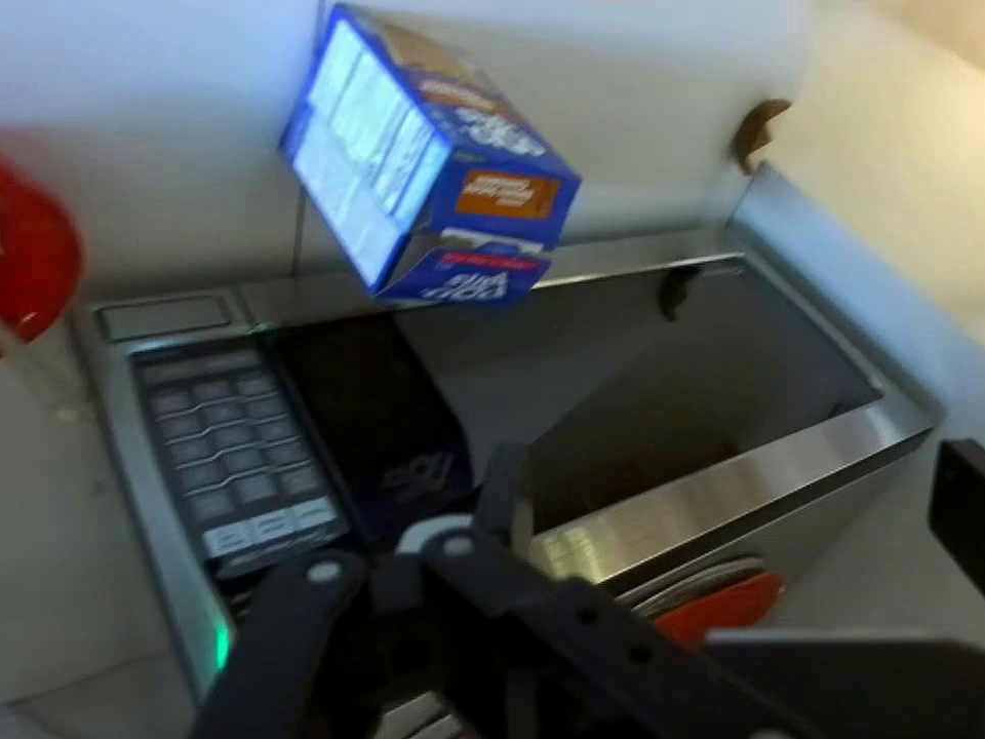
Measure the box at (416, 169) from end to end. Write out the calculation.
Real size ≈ 16.9 cm
Opposite edges: (290, 121), (561, 226)
Size in pixels = √((561 − 290)² + (226 − 121)²) = 291 px
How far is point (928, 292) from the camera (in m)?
0.629
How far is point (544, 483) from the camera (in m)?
0.447
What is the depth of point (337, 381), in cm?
45.8
